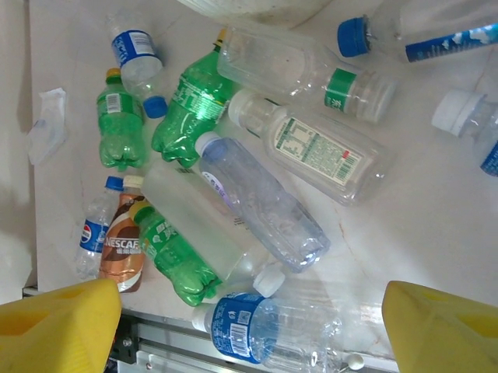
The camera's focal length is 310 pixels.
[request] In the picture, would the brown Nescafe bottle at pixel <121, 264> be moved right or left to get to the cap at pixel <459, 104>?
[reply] right
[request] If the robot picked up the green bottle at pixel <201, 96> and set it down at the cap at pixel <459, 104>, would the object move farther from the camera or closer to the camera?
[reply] closer
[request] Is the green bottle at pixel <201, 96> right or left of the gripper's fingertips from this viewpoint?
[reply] left
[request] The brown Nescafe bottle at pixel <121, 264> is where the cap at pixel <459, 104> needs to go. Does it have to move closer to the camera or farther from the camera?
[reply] farther
